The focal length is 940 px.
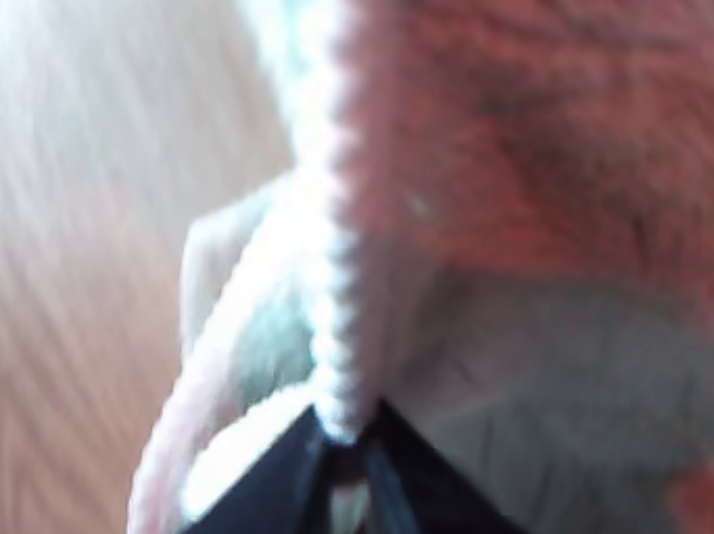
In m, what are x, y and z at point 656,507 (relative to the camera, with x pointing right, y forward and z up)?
(0.057, 0.187, -0.046)

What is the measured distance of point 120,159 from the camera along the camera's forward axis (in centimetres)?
29.4

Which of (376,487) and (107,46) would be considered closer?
(376,487)

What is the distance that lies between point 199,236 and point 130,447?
2.50 inches

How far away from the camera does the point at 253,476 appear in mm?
107

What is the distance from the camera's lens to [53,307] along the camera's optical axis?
293 mm

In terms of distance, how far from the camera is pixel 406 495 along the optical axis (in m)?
0.10

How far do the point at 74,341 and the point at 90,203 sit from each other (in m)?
0.04

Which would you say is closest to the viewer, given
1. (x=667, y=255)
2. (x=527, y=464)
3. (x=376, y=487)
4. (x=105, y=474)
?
(x=376, y=487)

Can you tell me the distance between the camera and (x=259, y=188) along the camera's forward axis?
26.9 centimetres

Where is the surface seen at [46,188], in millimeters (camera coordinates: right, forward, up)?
(-101, 304, 26)

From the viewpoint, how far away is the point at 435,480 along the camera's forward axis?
0.348 feet

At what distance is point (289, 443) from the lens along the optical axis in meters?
0.12

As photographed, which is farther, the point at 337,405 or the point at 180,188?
the point at 180,188

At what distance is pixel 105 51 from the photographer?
1.005 feet

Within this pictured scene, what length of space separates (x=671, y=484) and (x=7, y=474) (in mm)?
196

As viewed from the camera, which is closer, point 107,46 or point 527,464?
point 527,464

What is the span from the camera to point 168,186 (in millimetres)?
284

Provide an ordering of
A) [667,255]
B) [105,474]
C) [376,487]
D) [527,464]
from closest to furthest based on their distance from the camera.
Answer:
1. [376,487]
2. [667,255]
3. [527,464]
4. [105,474]

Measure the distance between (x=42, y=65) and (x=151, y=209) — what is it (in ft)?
0.25

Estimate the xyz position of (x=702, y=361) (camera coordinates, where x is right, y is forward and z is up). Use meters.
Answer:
(0.060, 0.168, -0.016)

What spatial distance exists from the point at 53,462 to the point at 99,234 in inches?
2.74

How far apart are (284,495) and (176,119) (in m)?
0.20
